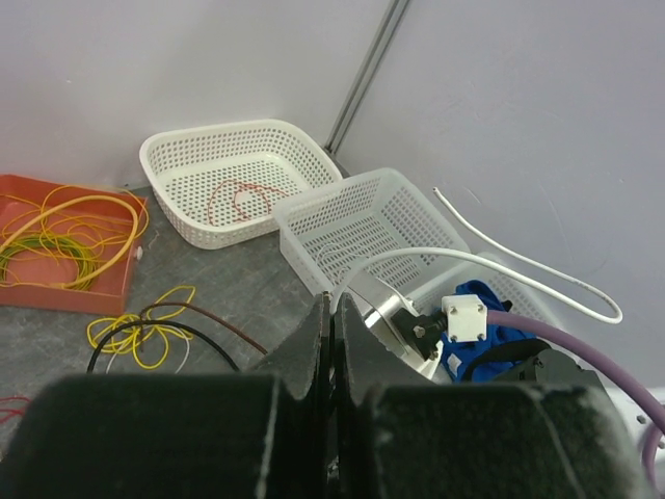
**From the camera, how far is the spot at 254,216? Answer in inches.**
About 31.0 in.

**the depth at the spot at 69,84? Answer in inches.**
About 21.8 in.

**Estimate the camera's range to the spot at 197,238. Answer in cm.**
About 66.3 cm.

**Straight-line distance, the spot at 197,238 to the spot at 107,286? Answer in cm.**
About 14.9 cm.

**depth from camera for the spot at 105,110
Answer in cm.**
About 61.6 cm.

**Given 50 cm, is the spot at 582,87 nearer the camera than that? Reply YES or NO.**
NO.

